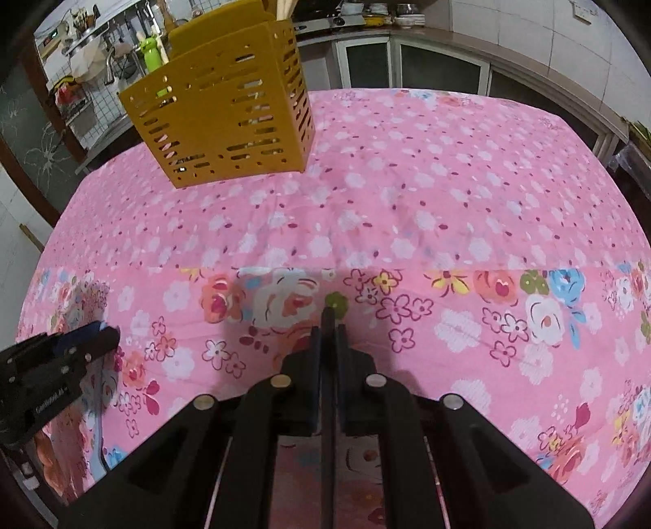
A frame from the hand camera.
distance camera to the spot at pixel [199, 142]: 18.1 centimetres
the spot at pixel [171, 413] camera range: 11.4 centimetres
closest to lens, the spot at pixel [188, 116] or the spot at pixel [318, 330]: the spot at pixel [318, 330]
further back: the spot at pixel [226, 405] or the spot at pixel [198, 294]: the spot at pixel [198, 294]
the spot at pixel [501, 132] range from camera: 20.7 centimetres
